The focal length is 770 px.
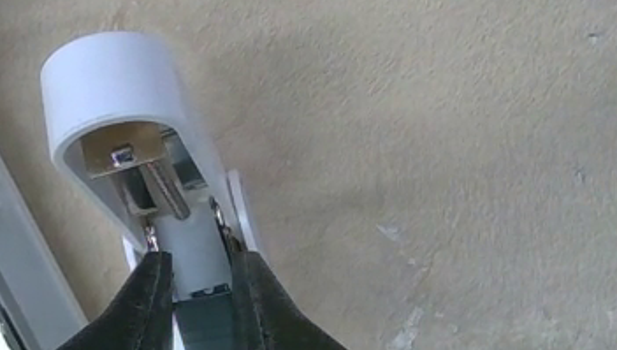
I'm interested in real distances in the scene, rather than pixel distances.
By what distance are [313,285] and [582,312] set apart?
0.210 feet

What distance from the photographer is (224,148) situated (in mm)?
181

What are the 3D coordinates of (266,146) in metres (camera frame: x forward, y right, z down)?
(0.182, -0.011, -0.007)

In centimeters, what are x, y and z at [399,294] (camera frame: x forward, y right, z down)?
(18.7, 2.1, 2.9)

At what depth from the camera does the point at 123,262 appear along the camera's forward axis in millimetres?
182

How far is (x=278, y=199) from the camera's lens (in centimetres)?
18.3

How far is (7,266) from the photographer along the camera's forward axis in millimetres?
161

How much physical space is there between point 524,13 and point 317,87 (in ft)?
0.165

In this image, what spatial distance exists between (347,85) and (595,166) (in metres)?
0.061

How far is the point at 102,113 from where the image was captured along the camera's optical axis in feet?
0.351

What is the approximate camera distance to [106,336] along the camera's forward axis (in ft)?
0.313

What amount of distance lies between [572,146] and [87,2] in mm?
119

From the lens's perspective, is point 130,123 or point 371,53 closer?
point 130,123

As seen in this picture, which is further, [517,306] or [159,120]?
[517,306]

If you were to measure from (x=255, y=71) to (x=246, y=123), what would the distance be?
0.013 meters

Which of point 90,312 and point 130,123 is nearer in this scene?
point 130,123

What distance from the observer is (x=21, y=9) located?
176mm

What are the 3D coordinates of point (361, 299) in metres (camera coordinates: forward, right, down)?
(0.186, 0.012, 0.030)

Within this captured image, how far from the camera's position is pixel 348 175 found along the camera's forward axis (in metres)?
0.184

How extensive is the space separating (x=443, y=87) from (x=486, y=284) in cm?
4.8

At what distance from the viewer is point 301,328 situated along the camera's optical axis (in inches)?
4.09
